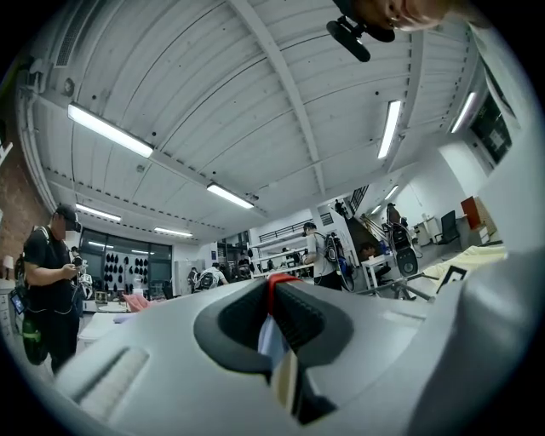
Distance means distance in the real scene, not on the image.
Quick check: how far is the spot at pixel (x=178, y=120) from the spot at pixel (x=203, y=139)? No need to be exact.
17 in
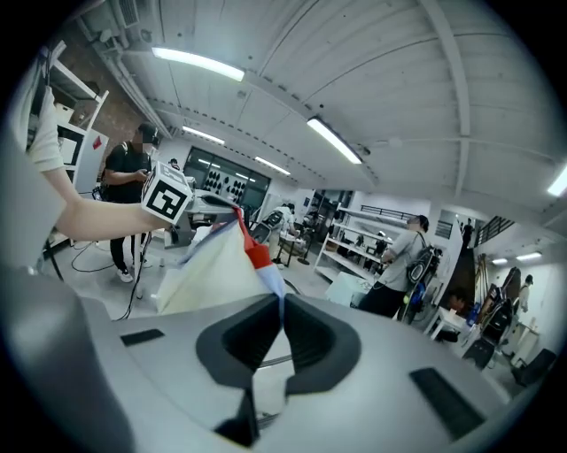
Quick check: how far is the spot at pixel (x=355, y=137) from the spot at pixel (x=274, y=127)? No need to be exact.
65 in
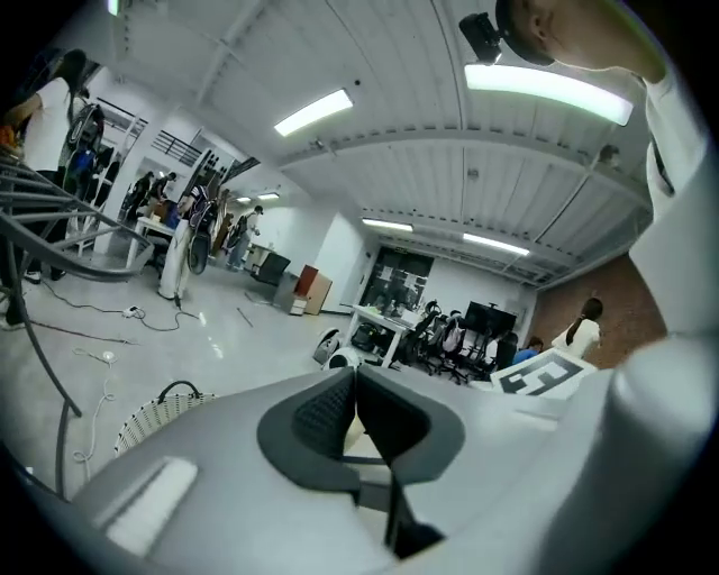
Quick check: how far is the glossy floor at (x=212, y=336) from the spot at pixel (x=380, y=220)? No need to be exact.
136 in
